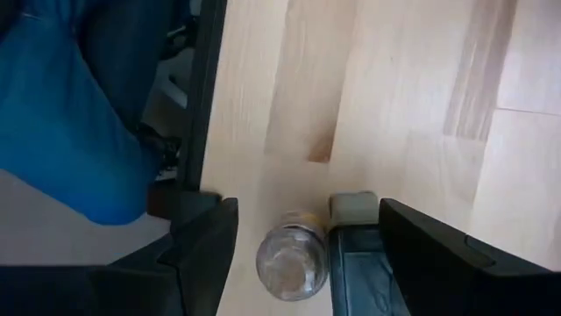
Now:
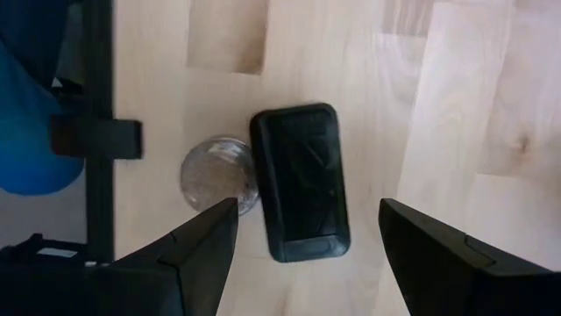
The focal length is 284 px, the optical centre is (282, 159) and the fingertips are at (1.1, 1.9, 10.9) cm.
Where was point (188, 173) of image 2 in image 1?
[265, 255]
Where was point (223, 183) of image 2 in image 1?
[294, 271]
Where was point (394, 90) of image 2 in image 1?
[454, 186]
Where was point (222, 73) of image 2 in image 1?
[294, 159]
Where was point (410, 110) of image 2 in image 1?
[470, 206]
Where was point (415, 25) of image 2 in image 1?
[474, 129]
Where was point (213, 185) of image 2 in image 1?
[286, 273]
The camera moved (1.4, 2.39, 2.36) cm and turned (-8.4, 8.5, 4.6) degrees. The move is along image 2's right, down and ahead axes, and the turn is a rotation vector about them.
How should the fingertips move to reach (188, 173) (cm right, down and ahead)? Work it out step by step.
Match in image 1: (265, 255)
Lens distortion: small
Corrected for the turn = (265, 255) rotated by (8.4, -8.5, -4.6) degrees = (230, 214)
Shift in x = 230 - 188 = 42 px
Pixels from centre = 230 - 282 = -52 px
Depth = (focal length * move right - pixels from centre * move ahead) / shift = (284 * 1.4 - (-52) * 2.36) / 42 = (397.6 - (-122.72)) / 42 = 520.32 / 42 = 12.4 cm
Right of the camera = (x - centre x) * depth / focal length = (188 - 282) * 12.4 / 284 = -4.1 cm
Down from the camera = (y - centre y) * depth / focal length = (173 - 159) * 12.4 / 284 = 0.6 cm
From the fingertips = (right, down, depth) - fingertips = (-4.1, 0.6, 12.4) - (1.1, 1.9, 10.9) = (-5.2, -1.3, 1.5) cm
Between the fingers? no
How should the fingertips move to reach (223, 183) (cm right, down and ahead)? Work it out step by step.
Match in image 1: (294, 271)
Lens distortion: small
Corrected for the turn = (294, 271) rotated by (8.4, -8.5, -4.6) degrees = (259, 226)
Shift in y = 226 - 183 = 43 px
Pixels from centre = 226 - 159 = 67 px
Depth = (focal length * move down - pixels from centre * move ahead) / shift = (284 * 2.39 - 67 * 2.36) / 43 = (678.76 - 158.12) / 43 = 520.64 / 43 = 12.1 cm
Right of the camera = (x - centre x) * depth / focal length = (223 - 282) * 12.1 / 284 = -2.5 cm
Down from the camera = (y - centre y) * depth / focal length = (183 - 159) * 12.1 / 284 = 1.0 cm
From the fingertips = (right, down, depth) - fingertips = (-2.5, 1.0, 12.1) - (1.1, 1.9, 10.9) = (-3.6, -0.9, 1.2) cm
Between the fingers? maybe
